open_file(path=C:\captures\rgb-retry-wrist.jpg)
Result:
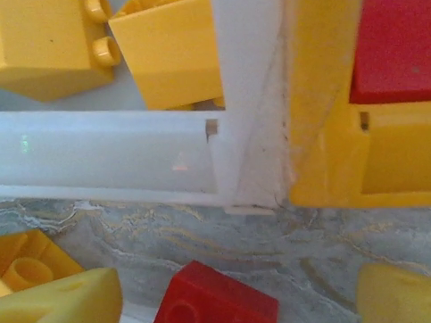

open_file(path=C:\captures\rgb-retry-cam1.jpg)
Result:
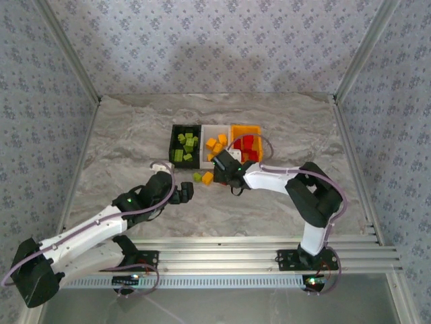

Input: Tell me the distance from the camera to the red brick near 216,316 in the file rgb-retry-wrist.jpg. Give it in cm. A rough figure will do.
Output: 9 cm.
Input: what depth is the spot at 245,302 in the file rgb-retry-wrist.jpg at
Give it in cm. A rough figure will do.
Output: 9 cm.
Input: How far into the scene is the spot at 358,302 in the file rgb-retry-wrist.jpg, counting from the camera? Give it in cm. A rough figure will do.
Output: 9 cm.
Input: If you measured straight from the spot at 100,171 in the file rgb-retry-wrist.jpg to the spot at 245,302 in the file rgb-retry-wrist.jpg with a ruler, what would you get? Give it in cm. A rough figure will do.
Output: 5 cm.
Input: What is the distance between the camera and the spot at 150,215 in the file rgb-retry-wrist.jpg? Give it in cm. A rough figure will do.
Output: 12 cm.
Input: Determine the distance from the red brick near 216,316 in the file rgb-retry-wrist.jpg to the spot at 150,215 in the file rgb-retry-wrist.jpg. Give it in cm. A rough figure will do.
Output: 4 cm.
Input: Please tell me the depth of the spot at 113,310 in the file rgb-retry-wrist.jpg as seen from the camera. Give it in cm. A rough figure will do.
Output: 9 cm.
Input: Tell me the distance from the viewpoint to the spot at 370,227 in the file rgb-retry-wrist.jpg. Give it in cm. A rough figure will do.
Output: 11 cm.
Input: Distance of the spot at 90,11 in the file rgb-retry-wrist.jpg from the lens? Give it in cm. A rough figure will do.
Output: 11 cm.
